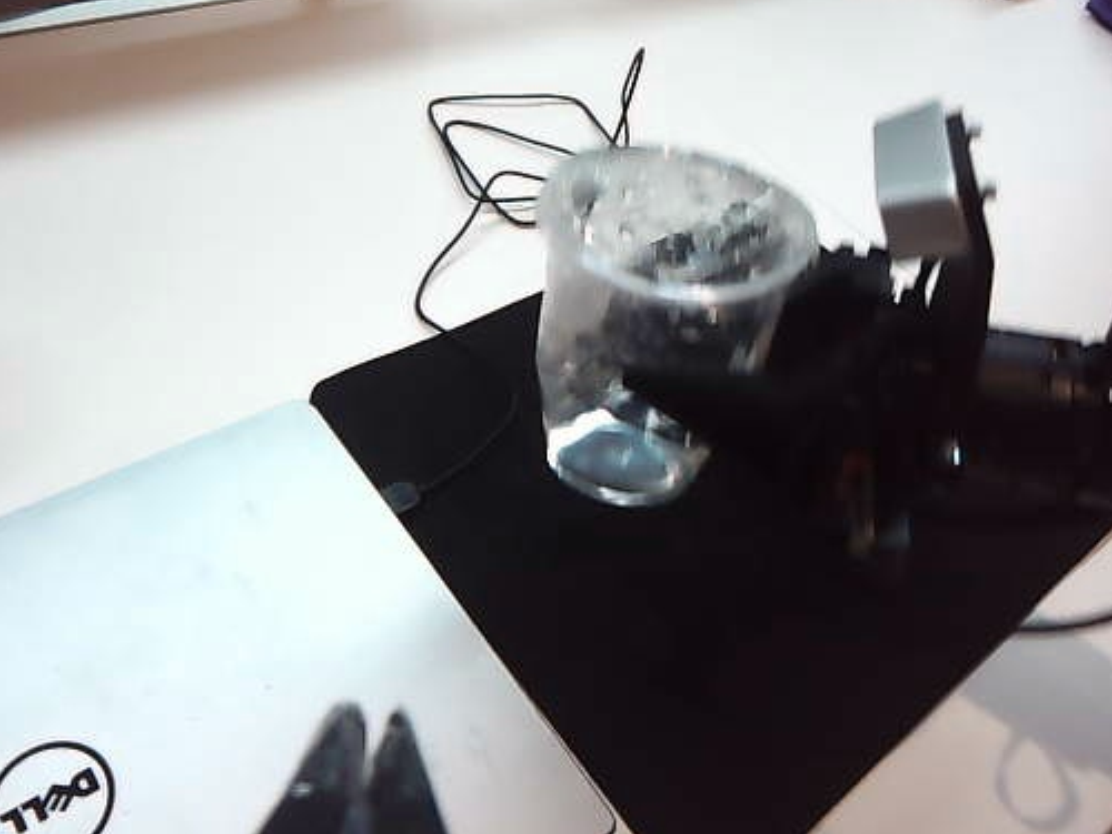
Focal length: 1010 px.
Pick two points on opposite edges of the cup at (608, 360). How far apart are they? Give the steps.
Physical size ~ 14.2 cm
Opposite edges: (554, 470), (711, 156)
Size in the image = sqrt((711 - 554)**2 + (470 - 156)**2) = 351 px
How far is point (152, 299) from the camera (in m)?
0.53
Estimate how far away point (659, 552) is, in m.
0.47
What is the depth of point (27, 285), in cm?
51.8
